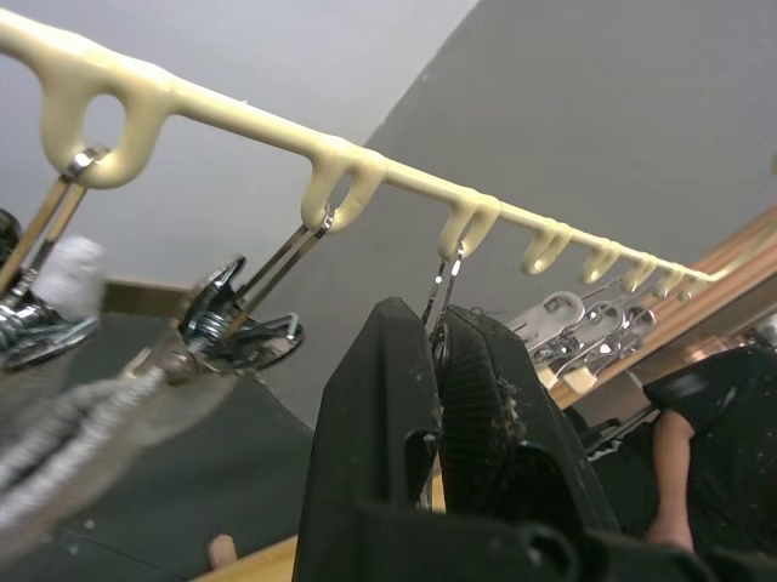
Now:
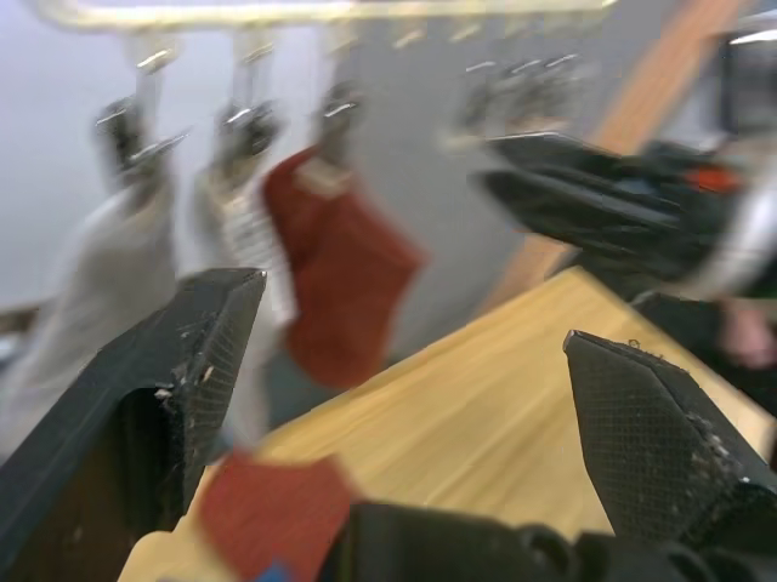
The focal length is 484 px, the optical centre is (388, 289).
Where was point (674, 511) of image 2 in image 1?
on the gripper
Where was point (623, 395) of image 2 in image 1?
on the gripper
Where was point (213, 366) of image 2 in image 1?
on the gripper
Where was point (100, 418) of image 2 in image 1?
on the gripper
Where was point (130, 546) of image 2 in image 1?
on the gripper
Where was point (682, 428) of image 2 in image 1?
on the gripper
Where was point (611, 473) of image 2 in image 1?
on the gripper
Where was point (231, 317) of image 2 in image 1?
on the gripper
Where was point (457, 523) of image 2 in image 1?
on the gripper
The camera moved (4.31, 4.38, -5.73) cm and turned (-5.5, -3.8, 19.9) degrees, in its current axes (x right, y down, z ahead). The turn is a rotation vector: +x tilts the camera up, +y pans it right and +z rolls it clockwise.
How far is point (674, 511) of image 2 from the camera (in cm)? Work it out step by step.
Same point in image 1: it moves with the camera, so can't triangulate
Depth by eye: about 6.8 cm
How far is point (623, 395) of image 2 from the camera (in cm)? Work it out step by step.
Same point in image 1: it moves with the camera, so can't triangulate
Depth by eye: about 8.3 cm
